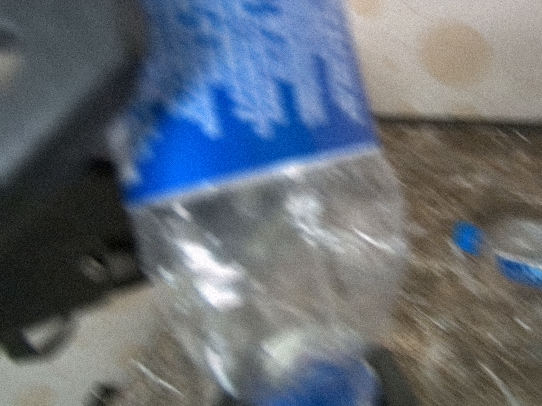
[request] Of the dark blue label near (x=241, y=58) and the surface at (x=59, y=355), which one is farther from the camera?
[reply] The surface at (x=59, y=355)
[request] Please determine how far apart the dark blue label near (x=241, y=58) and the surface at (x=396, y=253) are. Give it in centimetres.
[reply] Approx. 5.2 centimetres
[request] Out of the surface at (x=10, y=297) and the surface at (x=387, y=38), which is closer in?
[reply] The surface at (x=10, y=297)
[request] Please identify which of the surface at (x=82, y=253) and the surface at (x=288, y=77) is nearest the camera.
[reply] The surface at (x=288, y=77)
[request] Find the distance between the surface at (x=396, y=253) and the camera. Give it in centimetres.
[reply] Approx. 6.9 centimetres
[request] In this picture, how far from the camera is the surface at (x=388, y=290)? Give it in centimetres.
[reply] Approx. 6.9 centimetres
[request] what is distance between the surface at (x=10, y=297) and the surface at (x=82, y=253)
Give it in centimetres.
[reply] Approx. 2.1 centimetres
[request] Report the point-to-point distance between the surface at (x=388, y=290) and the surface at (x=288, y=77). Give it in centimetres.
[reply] Approx. 5.0 centimetres
